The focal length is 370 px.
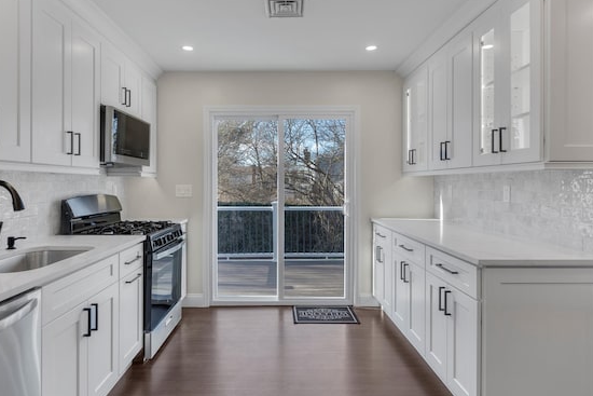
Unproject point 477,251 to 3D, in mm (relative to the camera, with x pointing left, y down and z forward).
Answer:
(-1004, 301, 2137)

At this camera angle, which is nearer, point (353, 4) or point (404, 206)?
point (353, 4)

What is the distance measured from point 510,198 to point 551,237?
1.60ft

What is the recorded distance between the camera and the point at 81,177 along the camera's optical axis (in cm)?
309

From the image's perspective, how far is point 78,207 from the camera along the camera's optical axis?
2877 millimetres

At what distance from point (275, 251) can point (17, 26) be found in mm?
3040

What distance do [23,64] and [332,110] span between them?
9.53 ft

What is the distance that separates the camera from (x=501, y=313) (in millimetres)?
1954

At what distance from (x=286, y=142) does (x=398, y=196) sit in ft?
4.53

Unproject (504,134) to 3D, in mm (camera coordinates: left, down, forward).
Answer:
(-1226, -377, 2276)

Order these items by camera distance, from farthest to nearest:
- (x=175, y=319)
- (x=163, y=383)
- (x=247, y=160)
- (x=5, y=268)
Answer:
(x=247, y=160) > (x=175, y=319) > (x=163, y=383) > (x=5, y=268)

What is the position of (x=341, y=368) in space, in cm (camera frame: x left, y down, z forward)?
(-33, 125, 277)

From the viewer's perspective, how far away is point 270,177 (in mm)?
4185

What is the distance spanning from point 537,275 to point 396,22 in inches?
81.3

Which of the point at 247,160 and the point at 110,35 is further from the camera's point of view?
the point at 247,160

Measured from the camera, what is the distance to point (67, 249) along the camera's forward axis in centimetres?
221

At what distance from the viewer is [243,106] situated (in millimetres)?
4068

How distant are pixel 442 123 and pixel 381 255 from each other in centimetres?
141

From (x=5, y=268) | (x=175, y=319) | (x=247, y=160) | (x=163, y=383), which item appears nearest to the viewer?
(x=5, y=268)

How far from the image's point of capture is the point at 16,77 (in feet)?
6.09

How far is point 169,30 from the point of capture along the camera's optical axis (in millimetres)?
2974

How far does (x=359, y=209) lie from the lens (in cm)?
416
